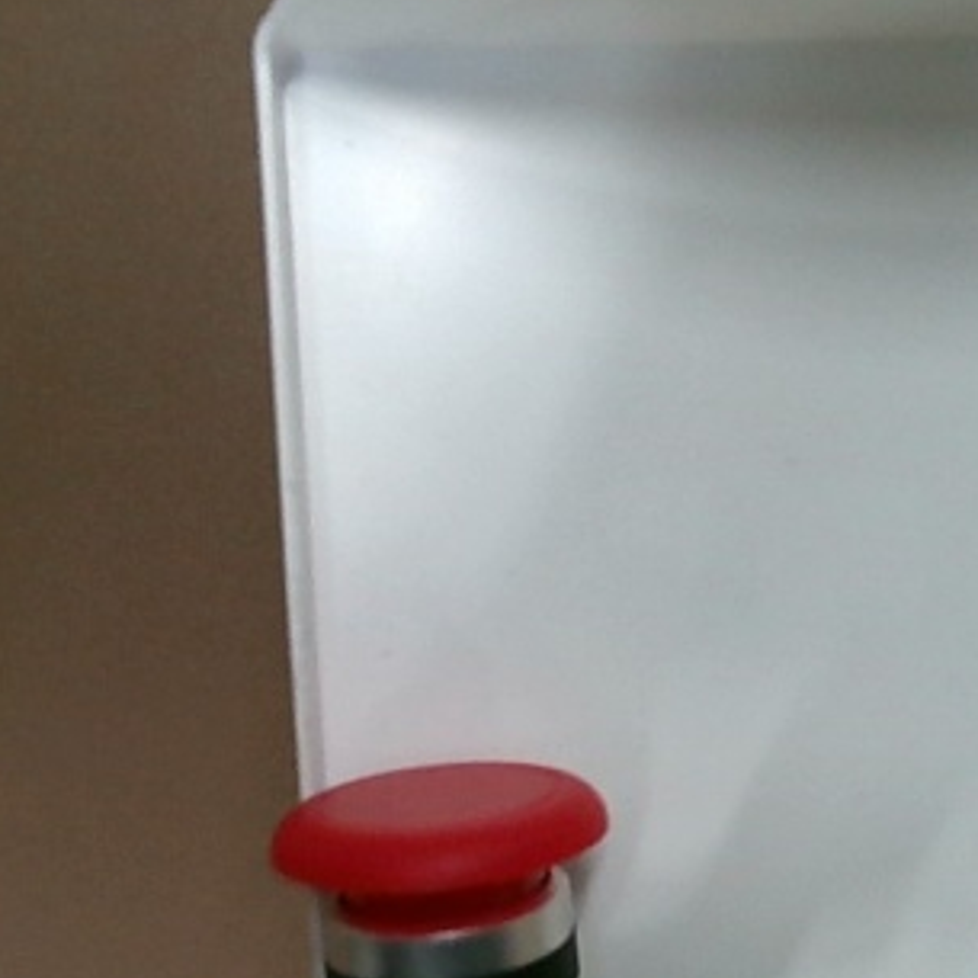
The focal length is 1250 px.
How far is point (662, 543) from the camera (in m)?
0.176
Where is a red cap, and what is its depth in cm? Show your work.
Position in the image: (431, 848)
Opposite edges: (281, 870), (608, 823)
Apparent span = sqrt((608 - 281)^2 + (870 - 823)^2) = 330 px
Actual span: about 3.9 cm
Distance = focal length * actual span / apparent span = 1250 * 3.9 / 330 = 14.8 cm
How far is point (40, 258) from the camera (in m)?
0.299
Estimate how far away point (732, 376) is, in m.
0.173
